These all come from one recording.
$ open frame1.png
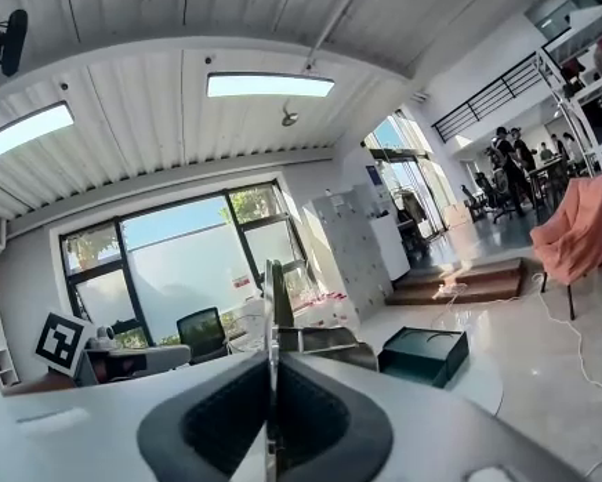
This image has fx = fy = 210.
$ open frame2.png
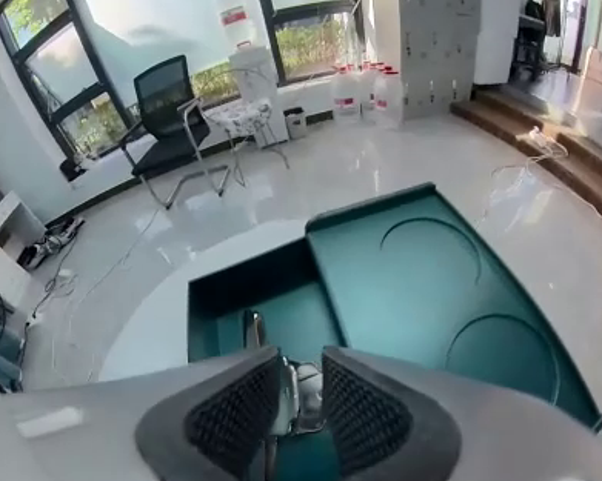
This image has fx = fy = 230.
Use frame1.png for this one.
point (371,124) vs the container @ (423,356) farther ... point (371,124)
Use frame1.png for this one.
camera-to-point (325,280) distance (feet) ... 10.2
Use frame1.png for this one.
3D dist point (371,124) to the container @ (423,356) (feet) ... 10.9
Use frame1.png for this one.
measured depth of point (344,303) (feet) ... 8.5
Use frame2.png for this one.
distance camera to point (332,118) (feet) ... 7.2
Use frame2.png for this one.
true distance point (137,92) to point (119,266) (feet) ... 4.3
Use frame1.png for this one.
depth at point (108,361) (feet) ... 0.5
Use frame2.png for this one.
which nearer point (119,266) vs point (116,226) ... point (119,266)
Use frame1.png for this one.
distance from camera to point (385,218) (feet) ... 11.1
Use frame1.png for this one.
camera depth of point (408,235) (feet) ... 13.7
